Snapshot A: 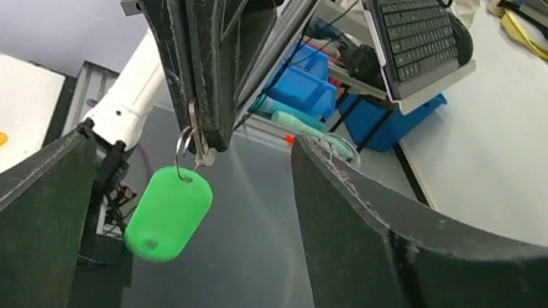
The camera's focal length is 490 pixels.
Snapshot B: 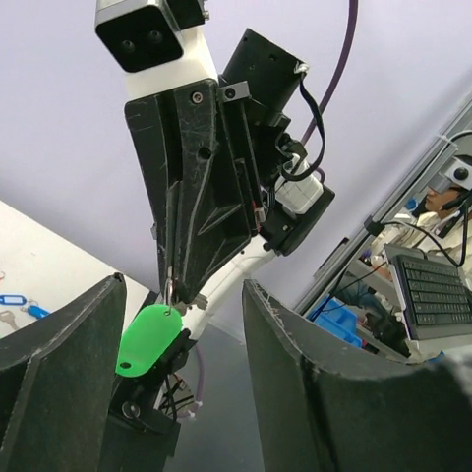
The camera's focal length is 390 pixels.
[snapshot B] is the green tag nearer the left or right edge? Left
